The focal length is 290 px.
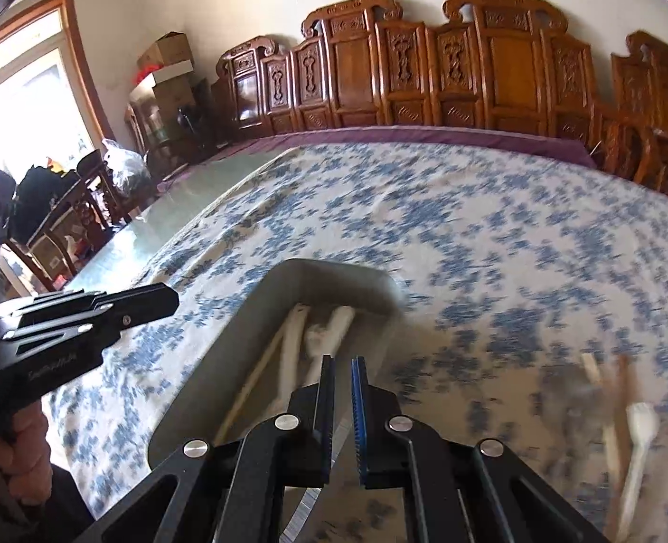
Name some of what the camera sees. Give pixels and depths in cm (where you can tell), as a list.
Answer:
- white fork (641, 430)
- metal tray (230, 354): 21.6 cm

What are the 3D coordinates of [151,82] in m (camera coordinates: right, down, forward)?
(-1.150, -1.218, 1.291)

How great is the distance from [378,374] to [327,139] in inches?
44.83

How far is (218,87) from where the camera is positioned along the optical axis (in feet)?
5.090

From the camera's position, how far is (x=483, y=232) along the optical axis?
0.313 meters

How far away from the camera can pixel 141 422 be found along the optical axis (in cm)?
21.5

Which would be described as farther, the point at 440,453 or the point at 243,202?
the point at 243,202

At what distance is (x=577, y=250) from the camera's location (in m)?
0.254

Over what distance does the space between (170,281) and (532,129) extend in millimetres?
1254

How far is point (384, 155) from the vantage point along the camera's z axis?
55.9cm

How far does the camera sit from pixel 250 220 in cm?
45.1

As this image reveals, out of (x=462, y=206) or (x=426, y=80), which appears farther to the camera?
(x=426, y=80)

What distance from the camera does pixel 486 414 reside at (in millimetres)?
166

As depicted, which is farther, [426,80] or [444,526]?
[426,80]

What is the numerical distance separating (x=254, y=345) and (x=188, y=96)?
80.61 inches

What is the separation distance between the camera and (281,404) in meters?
0.198

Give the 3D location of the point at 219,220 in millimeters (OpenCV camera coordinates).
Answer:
(-205, -93, 491)

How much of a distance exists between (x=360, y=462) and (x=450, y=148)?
60.3 centimetres
